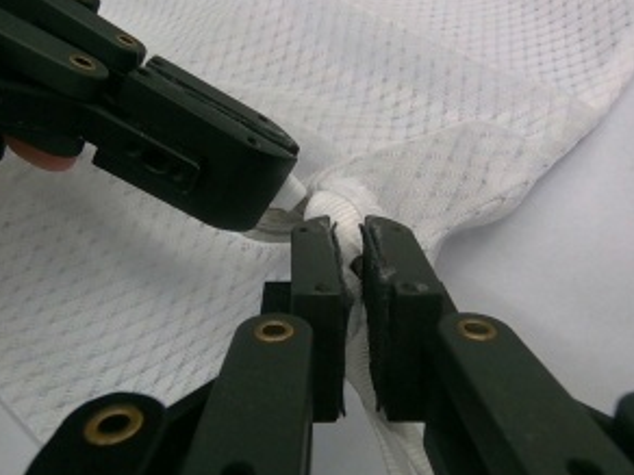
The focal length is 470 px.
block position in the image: no block visible
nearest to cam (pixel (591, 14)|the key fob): no key fob in view
pixel (120, 165) camera range: 10.0 centimetres
pixel (496, 11) observed depth: 22.3 centimetres
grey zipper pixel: not visible
spatial distance the bunched corner fabric seen at (339, 207) to pixel (530, 120): 10.4 centimetres
